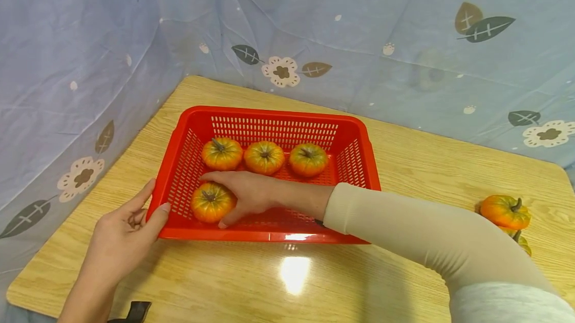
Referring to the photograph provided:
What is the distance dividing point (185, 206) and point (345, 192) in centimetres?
27.1

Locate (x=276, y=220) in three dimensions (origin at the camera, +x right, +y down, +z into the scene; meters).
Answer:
(-0.021, 0.124, 0.447)

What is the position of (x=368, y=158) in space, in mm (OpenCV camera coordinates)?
(141, -5, 418)

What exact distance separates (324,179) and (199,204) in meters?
0.25

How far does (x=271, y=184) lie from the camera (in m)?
0.35

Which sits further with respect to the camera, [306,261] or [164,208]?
[306,261]

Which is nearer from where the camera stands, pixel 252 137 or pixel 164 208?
pixel 164 208

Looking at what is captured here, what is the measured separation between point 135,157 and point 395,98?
0.59 metres

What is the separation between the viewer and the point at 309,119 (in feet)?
1.57

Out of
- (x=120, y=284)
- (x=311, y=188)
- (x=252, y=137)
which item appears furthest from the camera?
(x=252, y=137)

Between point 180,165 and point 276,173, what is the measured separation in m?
0.18

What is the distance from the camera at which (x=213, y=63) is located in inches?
23.49

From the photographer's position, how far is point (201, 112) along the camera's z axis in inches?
17.79

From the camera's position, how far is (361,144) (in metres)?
0.44

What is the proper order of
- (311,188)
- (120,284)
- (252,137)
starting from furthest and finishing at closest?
(252,137)
(120,284)
(311,188)

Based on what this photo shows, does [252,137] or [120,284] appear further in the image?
[252,137]

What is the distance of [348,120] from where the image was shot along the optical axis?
463 mm

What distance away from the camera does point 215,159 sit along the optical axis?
17.70 inches

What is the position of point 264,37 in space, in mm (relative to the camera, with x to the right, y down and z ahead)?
(-48, -288, 504)

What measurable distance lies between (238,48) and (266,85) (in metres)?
0.12

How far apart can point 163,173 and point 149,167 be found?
0.15 meters

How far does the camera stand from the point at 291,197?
33.2 centimetres

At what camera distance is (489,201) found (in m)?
0.48
